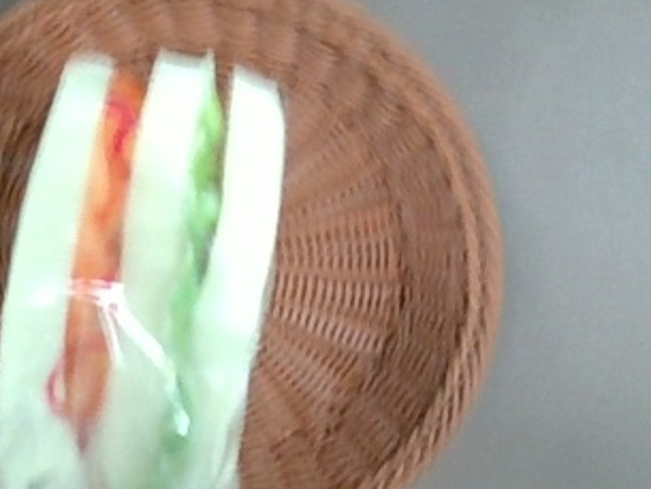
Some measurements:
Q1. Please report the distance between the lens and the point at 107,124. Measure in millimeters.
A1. 148 mm

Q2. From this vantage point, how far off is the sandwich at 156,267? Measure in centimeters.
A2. 13.0 cm

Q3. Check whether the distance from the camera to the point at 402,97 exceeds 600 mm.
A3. no

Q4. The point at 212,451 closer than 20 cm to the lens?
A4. yes

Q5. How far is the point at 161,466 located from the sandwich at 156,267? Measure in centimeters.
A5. 3.1 cm

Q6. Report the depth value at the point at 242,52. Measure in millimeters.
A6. 404 mm

